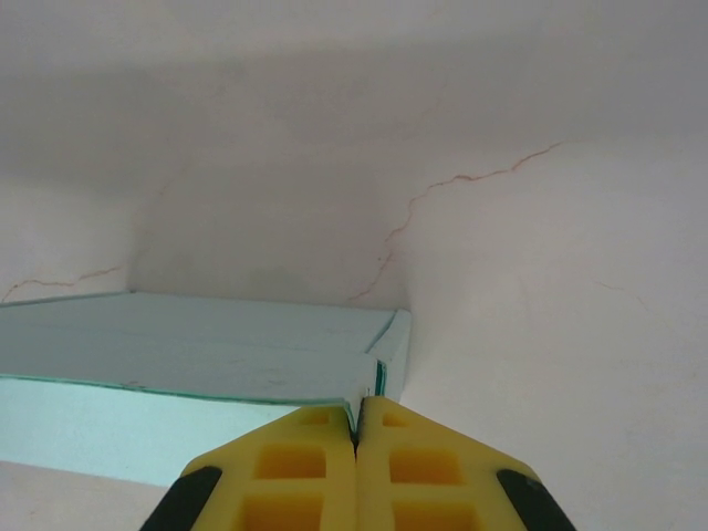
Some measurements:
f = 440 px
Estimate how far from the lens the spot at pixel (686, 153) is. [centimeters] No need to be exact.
19 centimeters.
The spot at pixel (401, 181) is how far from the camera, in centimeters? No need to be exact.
21 centimeters.
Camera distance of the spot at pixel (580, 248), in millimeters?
196 millimeters.
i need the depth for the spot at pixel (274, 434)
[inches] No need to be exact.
3 inches.
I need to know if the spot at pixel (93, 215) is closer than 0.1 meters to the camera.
No.
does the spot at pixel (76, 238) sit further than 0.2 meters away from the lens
Yes.
